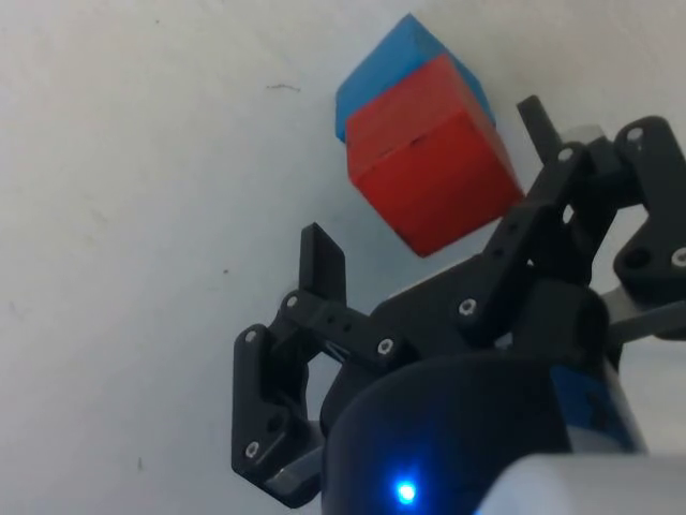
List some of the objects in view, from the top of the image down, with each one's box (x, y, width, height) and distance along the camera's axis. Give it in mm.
blue cube: [335, 14, 160, 128]; 272 mm
red cube: [346, 55, 176, 201]; 232 mm

